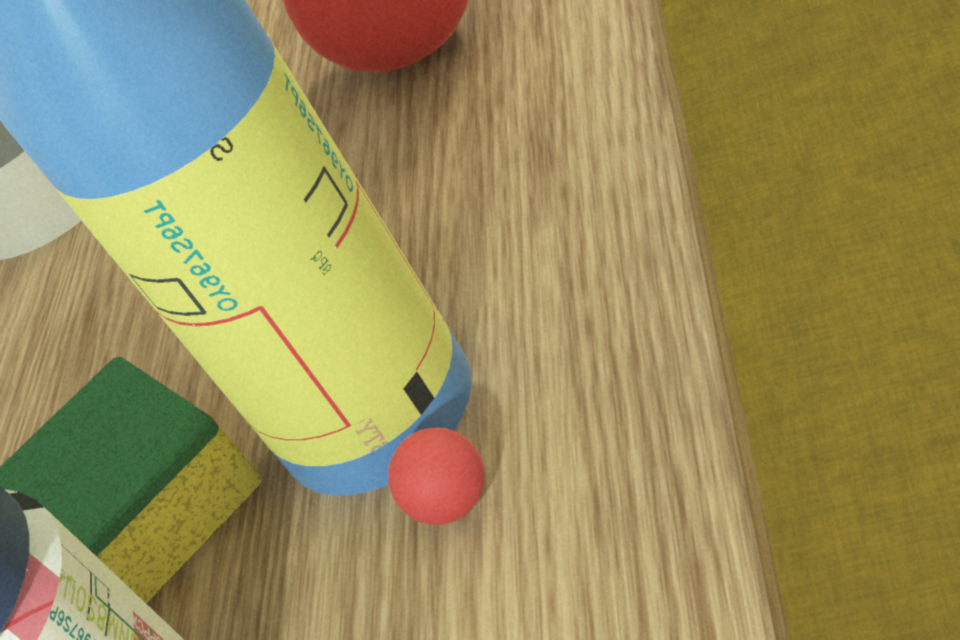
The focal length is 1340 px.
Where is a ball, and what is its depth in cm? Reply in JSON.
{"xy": [436, 476], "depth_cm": 35.7}
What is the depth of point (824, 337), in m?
1.361
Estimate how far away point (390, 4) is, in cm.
50.5
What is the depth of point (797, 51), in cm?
169.0
